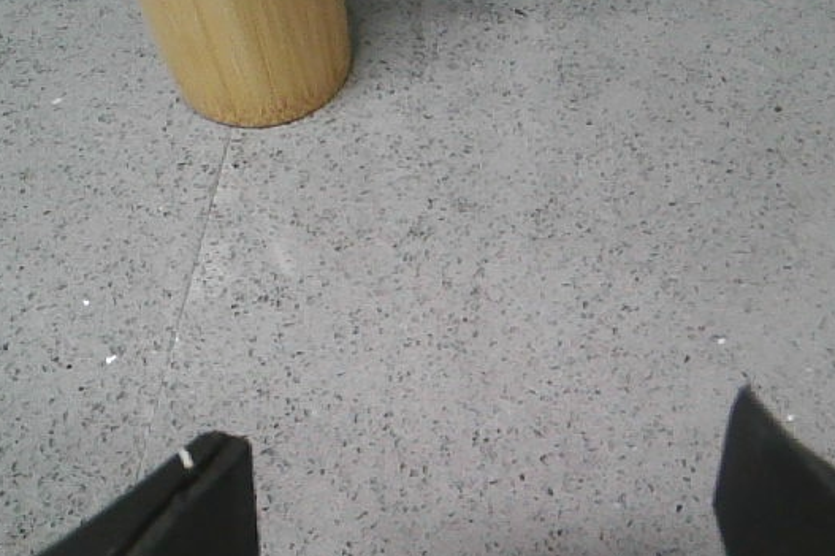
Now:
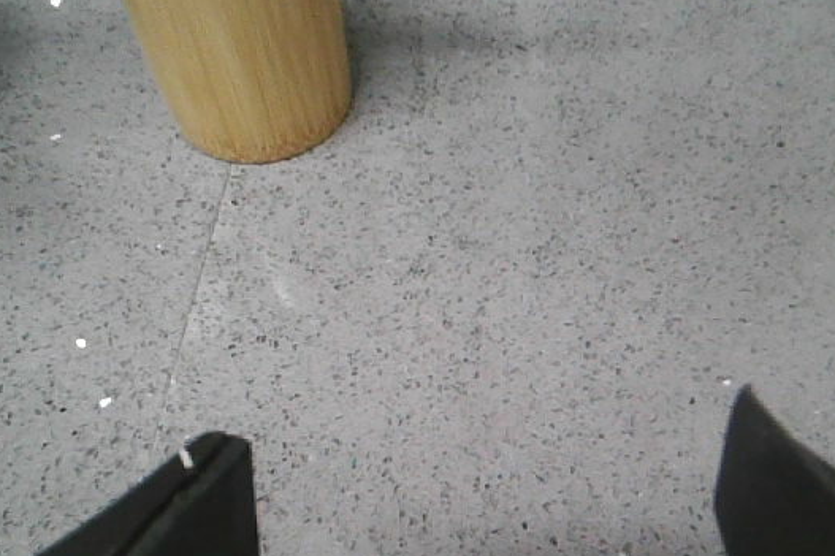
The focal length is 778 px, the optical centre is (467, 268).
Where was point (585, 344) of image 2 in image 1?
[582, 304]
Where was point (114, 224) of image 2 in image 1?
[117, 186]
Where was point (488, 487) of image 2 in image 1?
[487, 440]
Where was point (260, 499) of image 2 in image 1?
[263, 453]
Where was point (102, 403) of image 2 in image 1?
[108, 360]
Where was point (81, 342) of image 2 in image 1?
[86, 302]
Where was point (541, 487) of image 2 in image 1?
[538, 440]
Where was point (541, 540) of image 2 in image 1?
[537, 491]
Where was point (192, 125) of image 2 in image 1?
[193, 88]
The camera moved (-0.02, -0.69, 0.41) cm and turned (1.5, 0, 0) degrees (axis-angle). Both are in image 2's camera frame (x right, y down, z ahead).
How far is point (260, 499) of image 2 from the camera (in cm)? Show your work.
In image 1: (263, 453)
Lens distortion: small
Corrected for the turn = (263, 453) rotated by (-1.5, 0, 0) degrees = (262, 475)
Disparity in y = 475 - 499 = -24 px
Pixels from centre = 475 - 268 = 207 px
Depth = (focal length * move down - pixels from centre * move ahead) / disparity = (778 * (-0.69) - 207 * 0.41) / (-24) = (-536.82 - 84.87) / (-24) = -621.69 / (-24) = 25.9 cm
